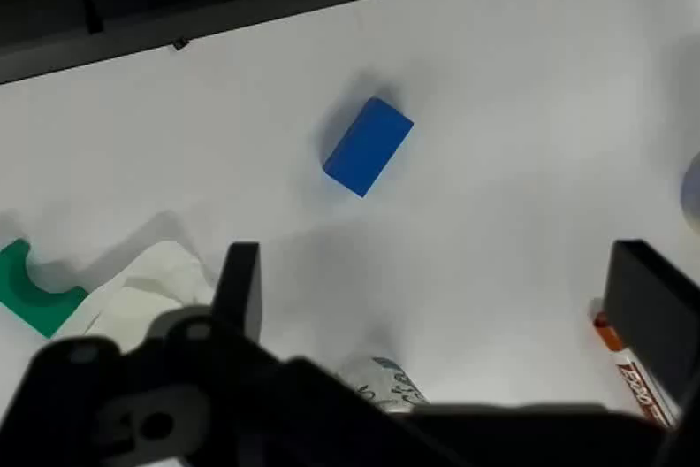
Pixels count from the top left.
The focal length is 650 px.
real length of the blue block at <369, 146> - 6.2 cm
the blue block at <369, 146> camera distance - 43.0 cm
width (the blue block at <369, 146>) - 3.6 cm
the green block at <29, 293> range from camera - 43.5 cm
